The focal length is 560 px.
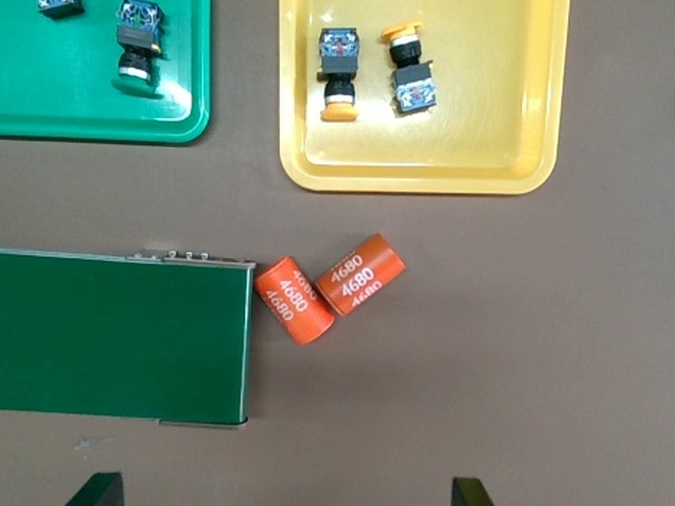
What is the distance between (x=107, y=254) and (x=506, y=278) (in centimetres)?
41.2

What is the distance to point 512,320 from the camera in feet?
1.942

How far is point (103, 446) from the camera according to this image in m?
0.589

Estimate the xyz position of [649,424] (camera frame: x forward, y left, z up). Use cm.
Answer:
(61.5, -35.0, -19.3)

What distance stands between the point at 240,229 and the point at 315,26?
0.685 feet

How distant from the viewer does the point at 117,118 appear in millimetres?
546

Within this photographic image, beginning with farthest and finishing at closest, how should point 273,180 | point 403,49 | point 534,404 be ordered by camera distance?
point 534,404, point 273,180, point 403,49

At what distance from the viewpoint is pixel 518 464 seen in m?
0.614

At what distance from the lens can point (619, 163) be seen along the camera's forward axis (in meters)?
0.575

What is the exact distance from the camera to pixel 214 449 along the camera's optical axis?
596 millimetres

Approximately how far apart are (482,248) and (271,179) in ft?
0.744

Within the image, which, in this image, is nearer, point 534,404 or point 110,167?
point 110,167

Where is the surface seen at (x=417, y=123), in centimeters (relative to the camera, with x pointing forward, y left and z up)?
(56.1, -7.9, 12.7)

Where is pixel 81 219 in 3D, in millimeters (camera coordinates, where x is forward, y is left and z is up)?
(558, 257, 33)

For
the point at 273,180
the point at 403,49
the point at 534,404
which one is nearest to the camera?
the point at 403,49

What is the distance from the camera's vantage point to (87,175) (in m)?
0.553

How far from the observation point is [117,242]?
562 mm

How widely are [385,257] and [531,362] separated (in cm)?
20.7

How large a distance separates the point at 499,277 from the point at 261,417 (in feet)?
0.965

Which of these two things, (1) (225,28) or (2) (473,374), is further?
(2) (473,374)

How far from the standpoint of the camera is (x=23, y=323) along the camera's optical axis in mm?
497

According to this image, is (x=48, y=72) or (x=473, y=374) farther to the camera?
(x=473, y=374)

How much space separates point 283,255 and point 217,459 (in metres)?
0.237
